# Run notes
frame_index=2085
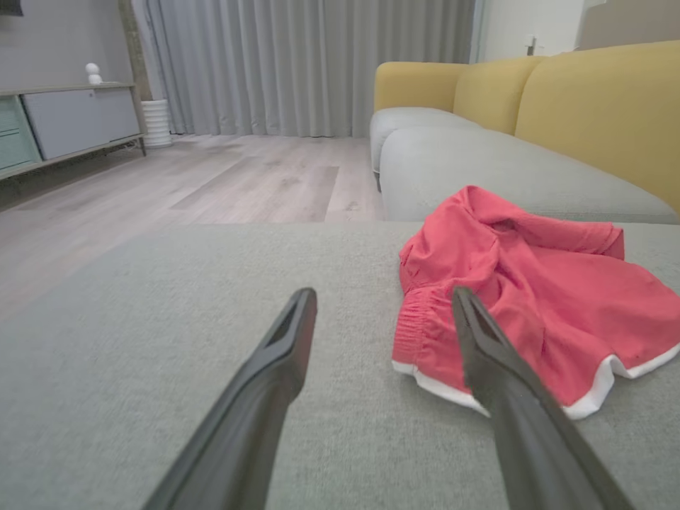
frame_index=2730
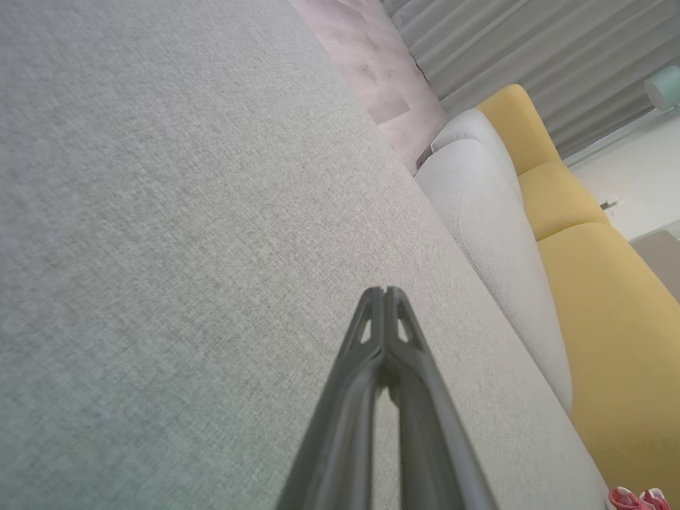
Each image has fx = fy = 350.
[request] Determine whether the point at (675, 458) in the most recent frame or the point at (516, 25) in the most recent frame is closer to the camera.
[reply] The point at (675, 458) in the most recent frame is the nearer one.
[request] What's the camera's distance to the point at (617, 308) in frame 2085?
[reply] About 219mm.
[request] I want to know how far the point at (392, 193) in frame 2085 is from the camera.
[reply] I'd say 1034mm.
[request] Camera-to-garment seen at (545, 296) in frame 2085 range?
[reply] 252mm.
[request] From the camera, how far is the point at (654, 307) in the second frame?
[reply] It's 870mm away.
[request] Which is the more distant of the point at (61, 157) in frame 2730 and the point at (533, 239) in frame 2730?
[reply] The point at (533, 239) in frame 2730 lies farther out.
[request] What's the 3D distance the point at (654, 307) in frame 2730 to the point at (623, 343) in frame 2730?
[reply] It's about 168mm.
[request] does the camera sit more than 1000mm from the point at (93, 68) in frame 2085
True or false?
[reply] True.
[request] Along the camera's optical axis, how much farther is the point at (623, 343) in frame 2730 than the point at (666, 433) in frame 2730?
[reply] 221mm more distance.
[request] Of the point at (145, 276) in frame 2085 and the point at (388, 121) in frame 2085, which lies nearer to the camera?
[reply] That's the point at (145, 276) in frame 2085.
